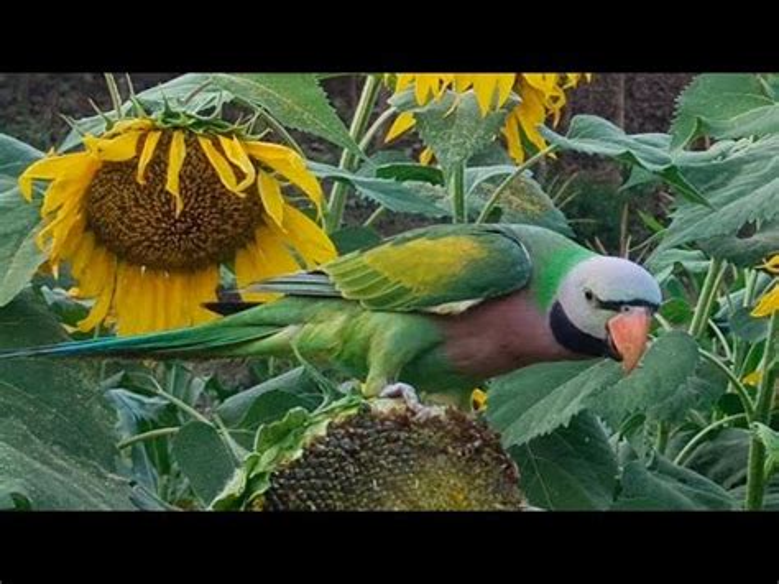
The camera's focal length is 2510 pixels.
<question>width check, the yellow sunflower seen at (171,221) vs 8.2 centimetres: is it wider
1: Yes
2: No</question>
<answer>1: Yes</answer>
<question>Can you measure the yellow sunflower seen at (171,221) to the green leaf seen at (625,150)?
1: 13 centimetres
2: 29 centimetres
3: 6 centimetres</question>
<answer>2: 29 centimetres</answer>
